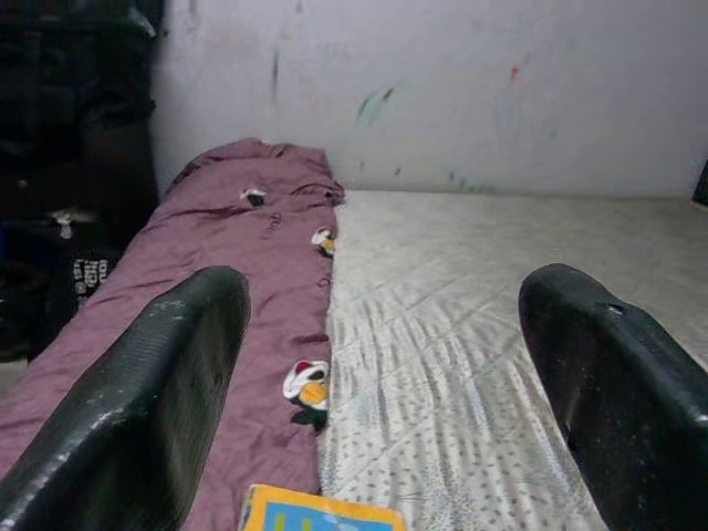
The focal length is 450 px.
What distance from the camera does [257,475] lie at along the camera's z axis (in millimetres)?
492

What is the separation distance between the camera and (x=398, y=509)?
490mm

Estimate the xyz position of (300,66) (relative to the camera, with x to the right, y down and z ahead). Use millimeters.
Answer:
(-167, -590, 1332)

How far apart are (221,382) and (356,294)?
0.80 meters

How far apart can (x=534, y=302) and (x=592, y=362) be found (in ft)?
0.08

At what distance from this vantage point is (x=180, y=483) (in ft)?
0.23

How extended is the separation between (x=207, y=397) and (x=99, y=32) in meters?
1.14

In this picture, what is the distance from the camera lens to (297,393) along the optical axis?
2.010 ft

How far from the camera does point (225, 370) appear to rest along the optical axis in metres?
0.09

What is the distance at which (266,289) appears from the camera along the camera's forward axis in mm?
849

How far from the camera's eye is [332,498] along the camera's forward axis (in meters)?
0.47

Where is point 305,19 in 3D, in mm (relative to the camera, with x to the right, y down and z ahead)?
(-144, -704, 1279)

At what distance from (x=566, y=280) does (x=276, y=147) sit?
137.9 centimetres

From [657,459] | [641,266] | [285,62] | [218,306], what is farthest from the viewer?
[285,62]

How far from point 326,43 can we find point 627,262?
1.01 metres

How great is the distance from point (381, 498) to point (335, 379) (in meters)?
0.20

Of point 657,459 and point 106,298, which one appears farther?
point 106,298

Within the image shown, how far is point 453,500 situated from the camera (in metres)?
0.50

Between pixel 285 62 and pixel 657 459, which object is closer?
pixel 657 459

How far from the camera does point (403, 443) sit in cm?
56.8

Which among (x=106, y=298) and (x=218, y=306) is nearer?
(x=218, y=306)

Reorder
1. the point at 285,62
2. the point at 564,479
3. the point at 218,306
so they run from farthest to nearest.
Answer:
the point at 285,62 → the point at 564,479 → the point at 218,306

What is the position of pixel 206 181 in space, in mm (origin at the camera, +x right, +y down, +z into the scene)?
(-412, -228, 1230)
